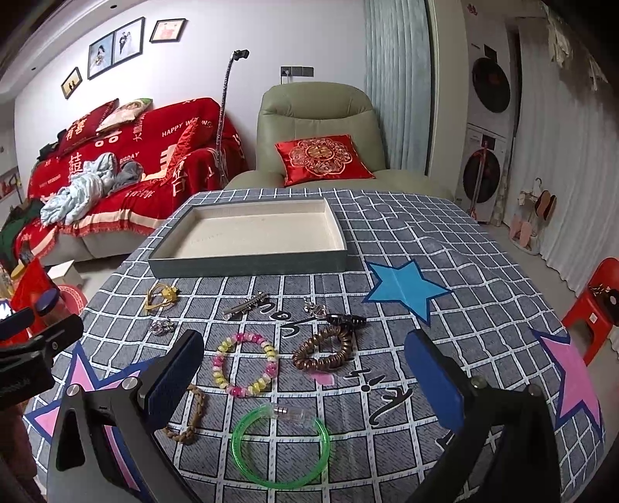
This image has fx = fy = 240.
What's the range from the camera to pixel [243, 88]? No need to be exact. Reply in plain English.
It's about 142cm away.
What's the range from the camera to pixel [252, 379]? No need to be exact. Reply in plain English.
It's about 20cm away.
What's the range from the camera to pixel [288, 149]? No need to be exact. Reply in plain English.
It's about 113cm away.
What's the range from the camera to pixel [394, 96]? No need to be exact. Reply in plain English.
It's about 111cm away.
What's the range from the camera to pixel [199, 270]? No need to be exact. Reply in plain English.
It's about 31cm away.
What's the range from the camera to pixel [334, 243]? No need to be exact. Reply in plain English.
It's about 38cm away.
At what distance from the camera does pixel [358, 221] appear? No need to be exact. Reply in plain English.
Estimated at 46cm.
